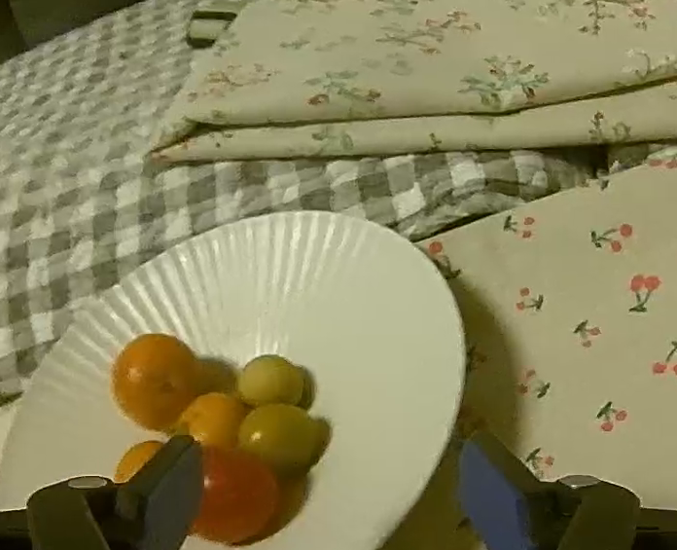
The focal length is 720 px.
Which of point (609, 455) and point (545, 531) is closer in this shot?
point (545, 531)

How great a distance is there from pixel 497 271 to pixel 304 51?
18.9cm

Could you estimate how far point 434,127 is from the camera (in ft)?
1.126

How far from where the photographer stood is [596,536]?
3.13 inches

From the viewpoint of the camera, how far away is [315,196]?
1.175ft

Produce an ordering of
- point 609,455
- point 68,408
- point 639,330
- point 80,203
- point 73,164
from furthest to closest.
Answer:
point 73,164, point 80,203, point 68,408, point 639,330, point 609,455

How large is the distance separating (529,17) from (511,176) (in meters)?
0.117

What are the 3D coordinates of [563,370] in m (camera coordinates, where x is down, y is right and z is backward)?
(0.037, 0.087, -0.269)

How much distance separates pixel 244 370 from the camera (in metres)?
0.305

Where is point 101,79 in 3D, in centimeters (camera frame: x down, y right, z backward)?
(-17.2, -20.9, -60.3)

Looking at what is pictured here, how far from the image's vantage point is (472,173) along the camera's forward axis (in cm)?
32.3

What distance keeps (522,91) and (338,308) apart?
0.443 feet

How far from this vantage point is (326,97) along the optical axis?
1.170 ft

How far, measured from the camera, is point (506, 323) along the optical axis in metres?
0.296

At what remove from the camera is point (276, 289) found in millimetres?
335

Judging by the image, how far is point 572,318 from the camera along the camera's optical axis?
0.282 m

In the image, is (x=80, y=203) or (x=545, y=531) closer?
(x=545, y=531)

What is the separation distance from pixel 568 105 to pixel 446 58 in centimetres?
7.5

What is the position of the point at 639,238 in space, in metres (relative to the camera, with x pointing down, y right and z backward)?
(-0.015, 0.124, -0.282)

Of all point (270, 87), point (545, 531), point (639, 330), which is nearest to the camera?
point (545, 531)

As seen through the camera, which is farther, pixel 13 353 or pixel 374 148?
pixel 13 353

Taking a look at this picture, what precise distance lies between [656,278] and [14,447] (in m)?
0.288

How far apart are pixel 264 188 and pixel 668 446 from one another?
23.2 cm
